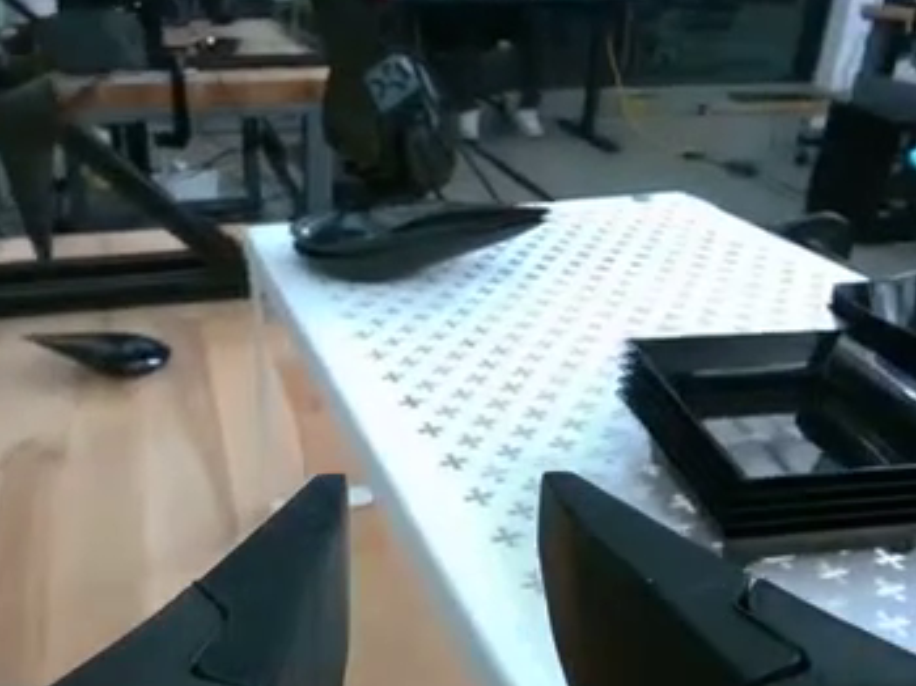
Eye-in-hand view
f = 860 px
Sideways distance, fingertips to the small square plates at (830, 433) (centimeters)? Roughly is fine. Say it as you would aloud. Right: ten centimetres.
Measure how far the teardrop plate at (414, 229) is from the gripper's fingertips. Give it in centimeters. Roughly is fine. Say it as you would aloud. Twenty-three centimetres.
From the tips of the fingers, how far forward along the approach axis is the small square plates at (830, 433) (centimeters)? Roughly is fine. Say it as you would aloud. Ten centimetres.
